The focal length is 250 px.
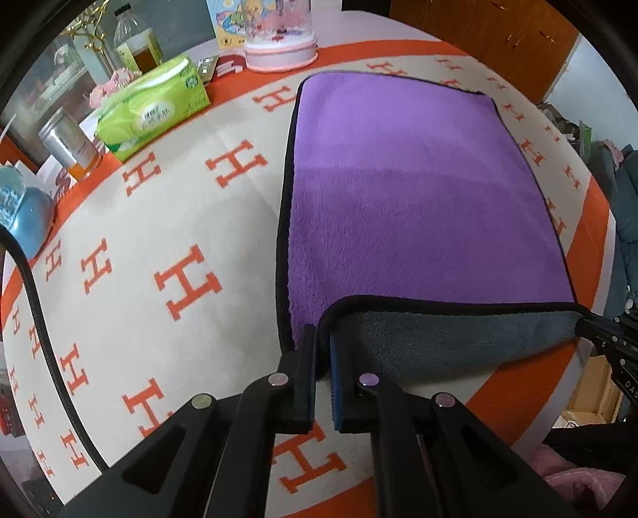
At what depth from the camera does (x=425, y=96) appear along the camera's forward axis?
0.227 metres

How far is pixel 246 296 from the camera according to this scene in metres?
0.162

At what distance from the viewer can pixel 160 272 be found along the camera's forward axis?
0.547 ft

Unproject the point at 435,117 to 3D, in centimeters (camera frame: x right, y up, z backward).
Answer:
(13.3, 17.2, -21.4)

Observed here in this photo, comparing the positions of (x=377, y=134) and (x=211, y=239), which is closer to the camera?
(x=211, y=239)

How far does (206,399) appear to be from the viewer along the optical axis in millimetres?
64

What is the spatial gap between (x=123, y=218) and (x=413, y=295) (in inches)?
10.50

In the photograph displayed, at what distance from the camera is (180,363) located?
14.6 cm

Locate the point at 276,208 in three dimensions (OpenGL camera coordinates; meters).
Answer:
(-0.031, 0.047, -0.182)

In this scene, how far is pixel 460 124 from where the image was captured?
0.213 metres

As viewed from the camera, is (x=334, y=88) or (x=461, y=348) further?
(x=334, y=88)

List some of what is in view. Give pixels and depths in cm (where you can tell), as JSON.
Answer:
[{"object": "black cable", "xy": [43, 330]}, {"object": "blue globe", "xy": [20, 210]}, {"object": "H-patterned tablecloth", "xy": [159, 222], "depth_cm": 18.0}, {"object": "pink-based dome", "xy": [278, 36]}, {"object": "metal can", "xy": [67, 144]}, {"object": "green tissue pack", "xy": [156, 107], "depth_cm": 17.8}]

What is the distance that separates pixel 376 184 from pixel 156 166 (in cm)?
22.1

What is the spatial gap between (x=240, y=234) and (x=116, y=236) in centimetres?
13.7

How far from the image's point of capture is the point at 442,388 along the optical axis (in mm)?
141

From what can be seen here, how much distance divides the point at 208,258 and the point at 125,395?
0.140 m

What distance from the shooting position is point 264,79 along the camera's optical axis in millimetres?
246

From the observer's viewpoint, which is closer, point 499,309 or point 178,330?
point 499,309
